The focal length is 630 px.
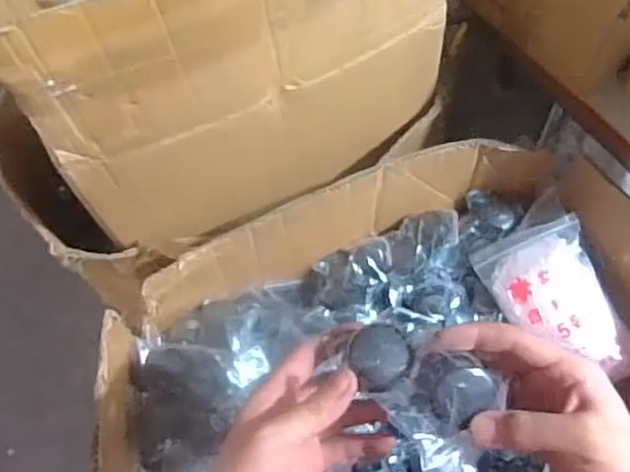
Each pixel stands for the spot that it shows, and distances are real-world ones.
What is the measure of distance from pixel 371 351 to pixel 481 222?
432 mm

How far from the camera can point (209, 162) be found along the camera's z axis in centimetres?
92.7

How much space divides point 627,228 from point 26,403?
1249 mm

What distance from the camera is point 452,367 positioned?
384mm

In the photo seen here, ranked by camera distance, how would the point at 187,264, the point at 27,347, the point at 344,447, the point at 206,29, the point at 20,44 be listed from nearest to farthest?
1. the point at 344,447
2. the point at 20,44
3. the point at 206,29
4. the point at 187,264
5. the point at 27,347

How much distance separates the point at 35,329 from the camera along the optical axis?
55.72 inches

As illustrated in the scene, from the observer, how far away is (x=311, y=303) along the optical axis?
0.832 m

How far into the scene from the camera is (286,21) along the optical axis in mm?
561

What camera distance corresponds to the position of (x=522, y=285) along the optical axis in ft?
2.401

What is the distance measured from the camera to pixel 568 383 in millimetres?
375

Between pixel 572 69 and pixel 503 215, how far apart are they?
19.4cm

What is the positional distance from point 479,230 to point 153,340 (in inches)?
16.52

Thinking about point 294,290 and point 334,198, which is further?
point 294,290

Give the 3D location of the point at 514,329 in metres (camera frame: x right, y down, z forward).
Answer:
(0.126, 0.059, 0.389)

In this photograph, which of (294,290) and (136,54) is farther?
(294,290)

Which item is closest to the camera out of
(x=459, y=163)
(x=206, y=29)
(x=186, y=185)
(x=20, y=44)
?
(x=20, y=44)

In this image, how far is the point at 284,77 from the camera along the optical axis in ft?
2.021

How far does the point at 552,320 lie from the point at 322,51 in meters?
0.398

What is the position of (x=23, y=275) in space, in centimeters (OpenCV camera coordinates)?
(-63.9, 8.6, 142.9)

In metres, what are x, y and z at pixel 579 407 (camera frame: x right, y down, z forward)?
(0.160, 0.103, 0.370)

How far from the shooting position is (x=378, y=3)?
60.1 centimetres

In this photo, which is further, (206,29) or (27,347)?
(27,347)

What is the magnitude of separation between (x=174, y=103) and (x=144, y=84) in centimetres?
3.8
